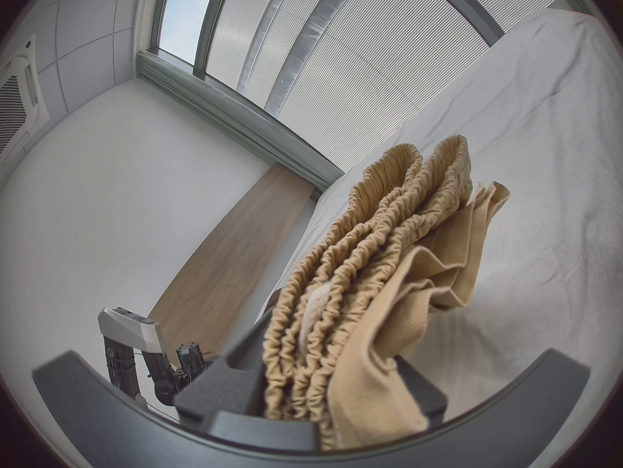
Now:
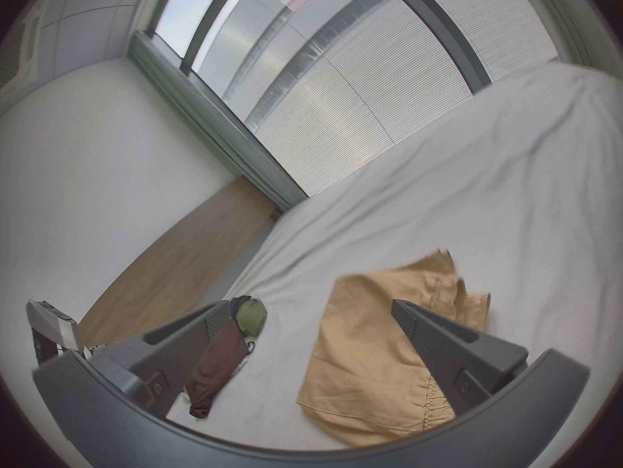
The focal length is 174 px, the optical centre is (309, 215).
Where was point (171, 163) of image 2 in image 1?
[207, 163]
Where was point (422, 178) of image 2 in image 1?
[458, 131]
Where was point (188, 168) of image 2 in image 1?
[224, 166]
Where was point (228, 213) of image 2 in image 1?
[270, 200]
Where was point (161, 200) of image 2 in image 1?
[206, 199]
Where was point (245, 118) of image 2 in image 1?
[269, 108]
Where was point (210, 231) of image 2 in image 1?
[257, 219]
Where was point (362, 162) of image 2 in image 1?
[392, 129]
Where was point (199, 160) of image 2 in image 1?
[233, 156]
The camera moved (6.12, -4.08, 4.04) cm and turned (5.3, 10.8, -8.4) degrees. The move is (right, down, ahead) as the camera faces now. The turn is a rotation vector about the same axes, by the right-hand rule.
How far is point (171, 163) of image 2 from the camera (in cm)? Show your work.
In image 1: (207, 163)
Lens distortion: too large to triangulate
Estimated depth ≈ 101.6 cm
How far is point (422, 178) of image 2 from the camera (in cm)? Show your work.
In image 1: (458, 131)
Lens distortion: too large to triangulate
Estimated depth ≈ 42.9 cm
